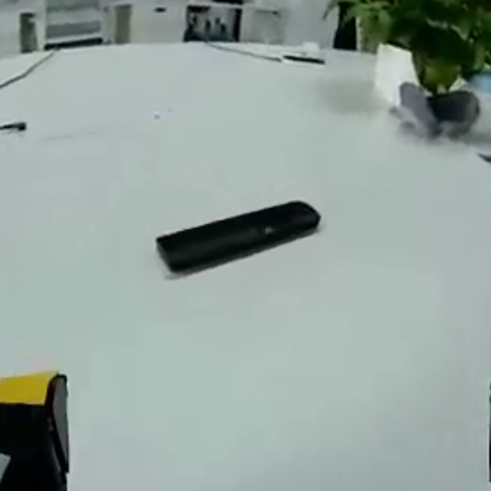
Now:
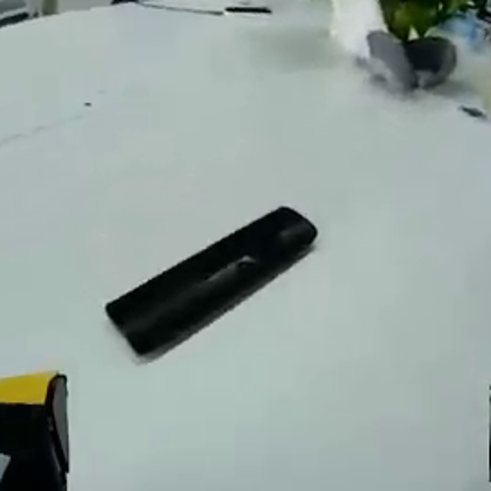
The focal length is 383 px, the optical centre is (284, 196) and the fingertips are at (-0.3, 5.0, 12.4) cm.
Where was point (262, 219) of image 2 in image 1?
[282, 205]
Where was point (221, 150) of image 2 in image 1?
[260, 161]
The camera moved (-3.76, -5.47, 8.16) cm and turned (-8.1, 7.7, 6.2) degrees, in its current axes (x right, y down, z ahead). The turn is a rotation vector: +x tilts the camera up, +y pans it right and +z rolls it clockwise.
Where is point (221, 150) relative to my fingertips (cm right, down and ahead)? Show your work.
In image 1: (260, 161)
Lens distortion: small
With the camera's turn undone = (260, 161) rotated by (8.1, -7.7, -6.2) degrees = (200, 110)
Disparity in y = 110 - 150 = -40 px
Pixels from centre = 110 - 196 = -86 px
Depth = (focal length × move down - pixels from centre × move ahead) / disparity = (383 × (-5.47) - (-86) × 8.16) / (-40) = (-2095.01 - (-701.76)) / (-40) = -1393.25 / (-40) = 34.8 cm
Right of the camera = (x - centre x) × depth / focal length = (221 - 284) × 34.8 / 383 = -5.7 cm
Down from the camera = (y - centre y) × depth / focal length = (150 - 196) × 34.8 / 383 = -4.2 cm
From the fingertips = (right, down, depth) - fingertips = (-5.7, -4.2, 34.8) - (-0.3, 5.0, 12.4) = (-5.4, -9.2, 22.4) cm
Would the fingertips close on that exact spot? no
